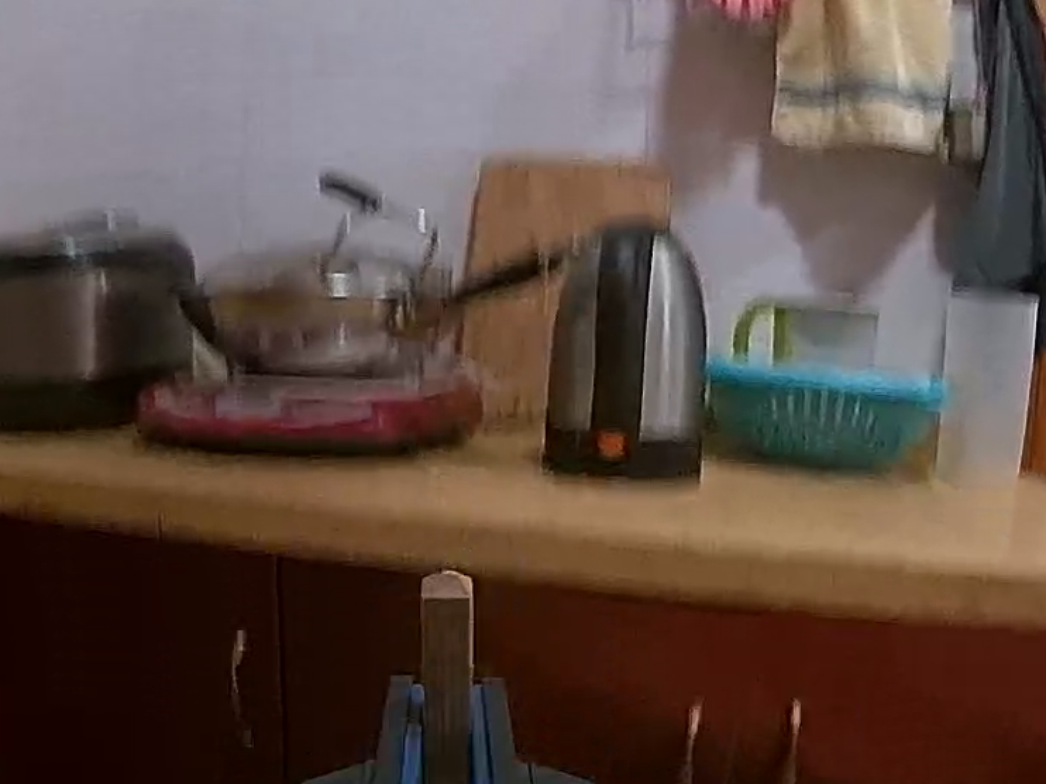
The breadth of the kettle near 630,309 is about 0.135 meters.
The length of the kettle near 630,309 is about 0.215 meters.
